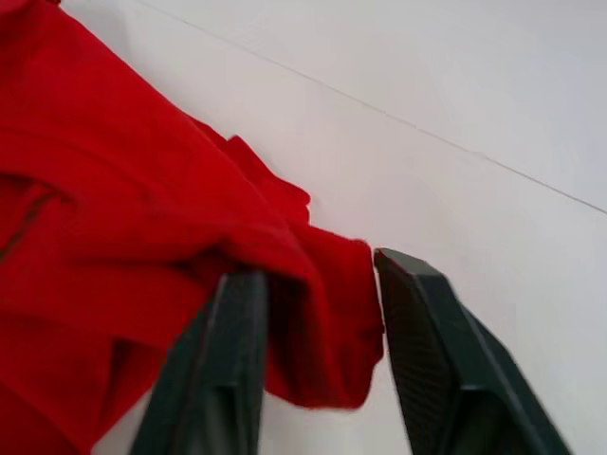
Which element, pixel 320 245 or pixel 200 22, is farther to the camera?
pixel 200 22

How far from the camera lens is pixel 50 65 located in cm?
16.7

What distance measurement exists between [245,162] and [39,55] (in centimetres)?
10.6

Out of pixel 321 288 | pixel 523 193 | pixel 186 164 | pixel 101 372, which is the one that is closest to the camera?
pixel 321 288

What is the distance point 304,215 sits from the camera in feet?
0.542

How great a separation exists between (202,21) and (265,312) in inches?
8.45

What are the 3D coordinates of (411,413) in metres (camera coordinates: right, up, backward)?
(0.022, -0.038, -0.074)

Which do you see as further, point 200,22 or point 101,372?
point 200,22

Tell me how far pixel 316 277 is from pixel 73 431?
0.092 meters

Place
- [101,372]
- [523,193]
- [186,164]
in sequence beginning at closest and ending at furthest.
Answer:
[101,372] < [186,164] < [523,193]

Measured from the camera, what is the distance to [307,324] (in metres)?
0.084

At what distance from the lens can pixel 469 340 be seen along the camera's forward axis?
0.207 ft

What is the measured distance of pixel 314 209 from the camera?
17.2 centimetres

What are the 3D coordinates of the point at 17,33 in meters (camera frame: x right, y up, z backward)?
(-0.133, 0.089, -0.172)

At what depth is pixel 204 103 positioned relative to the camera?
0.635 ft

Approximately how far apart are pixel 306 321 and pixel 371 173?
0.117 metres

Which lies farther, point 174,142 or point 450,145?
point 450,145

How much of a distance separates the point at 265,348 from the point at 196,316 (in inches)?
0.55

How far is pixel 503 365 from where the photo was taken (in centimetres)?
6.2

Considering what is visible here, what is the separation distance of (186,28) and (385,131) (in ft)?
0.435

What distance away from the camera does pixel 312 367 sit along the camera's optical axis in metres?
0.086

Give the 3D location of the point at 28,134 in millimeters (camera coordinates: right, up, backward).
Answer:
(-112, 37, -151)

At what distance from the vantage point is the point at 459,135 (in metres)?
0.206
